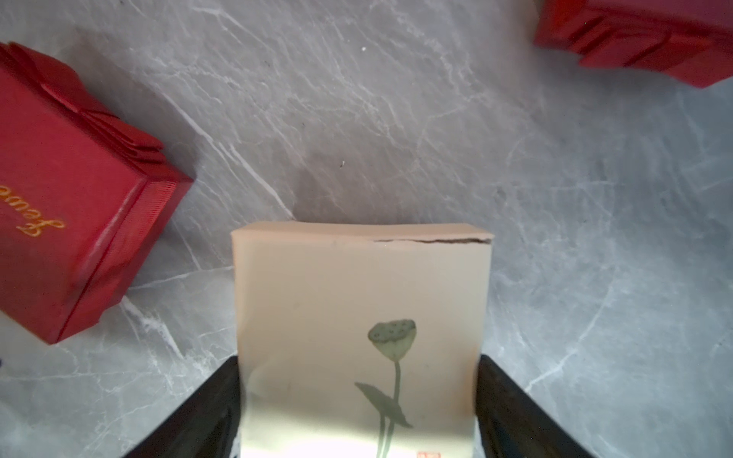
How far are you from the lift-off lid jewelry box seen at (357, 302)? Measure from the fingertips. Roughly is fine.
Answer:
That's about 0.03 meters.
